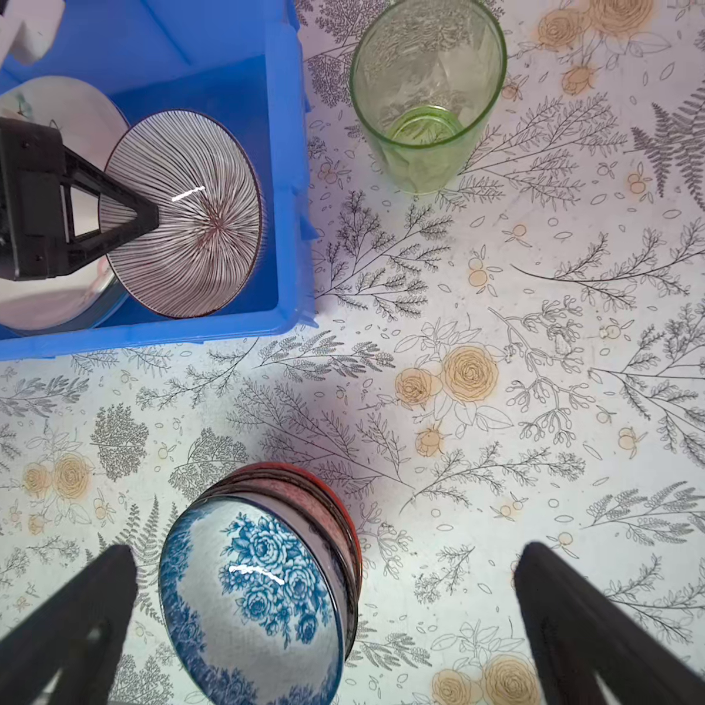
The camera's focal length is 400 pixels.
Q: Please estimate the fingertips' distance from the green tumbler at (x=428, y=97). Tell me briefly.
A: Looks like 0.313 m.
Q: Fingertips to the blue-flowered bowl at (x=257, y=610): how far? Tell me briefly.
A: My estimate: 0.199 m.
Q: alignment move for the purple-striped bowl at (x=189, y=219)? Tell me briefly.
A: 0.092 m to the left and 0.036 m up, roughly.
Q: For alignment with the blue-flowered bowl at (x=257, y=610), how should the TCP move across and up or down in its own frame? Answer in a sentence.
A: To line the gripper up with the blue-flowered bowl at (x=257, y=610) in its own frame, it should move 0.042 m to the left and 0.170 m down.
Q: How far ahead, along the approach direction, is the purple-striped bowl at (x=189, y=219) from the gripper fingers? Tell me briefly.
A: The purple-striped bowl at (x=189, y=219): 0.224 m.
